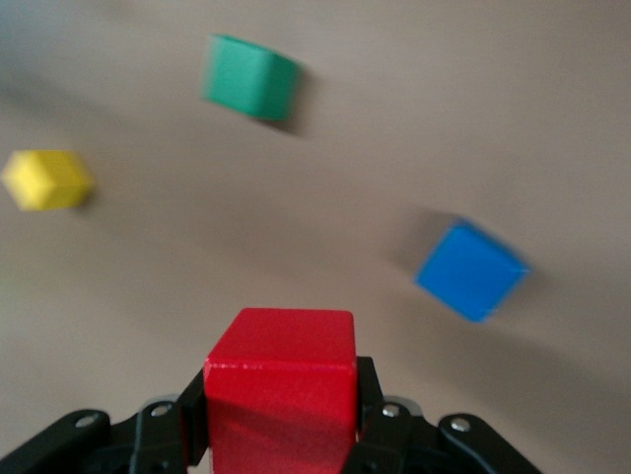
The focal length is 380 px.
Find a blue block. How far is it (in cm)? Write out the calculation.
Location: (469, 272)
Opposite edges: (436, 247), (505, 297)
Size in pixels = √((505 − 436)² + (297 − 247)²) = 85 px
Real size ≈ 5.1 cm
Depth = focal length × real size ÷ size in pixels = 380 × 5.1 ÷ 85 = 22.8 cm
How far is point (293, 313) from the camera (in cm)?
16.3
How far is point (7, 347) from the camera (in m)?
0.543
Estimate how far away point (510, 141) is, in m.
0.254
